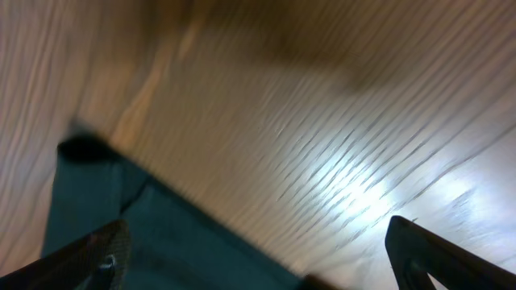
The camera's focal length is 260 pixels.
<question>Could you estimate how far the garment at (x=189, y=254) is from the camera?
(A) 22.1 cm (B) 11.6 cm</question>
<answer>A</answer>
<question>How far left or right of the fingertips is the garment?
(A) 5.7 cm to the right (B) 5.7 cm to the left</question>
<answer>B</answer>
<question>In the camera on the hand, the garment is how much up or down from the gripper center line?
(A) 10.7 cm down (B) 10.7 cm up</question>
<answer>A</answer>
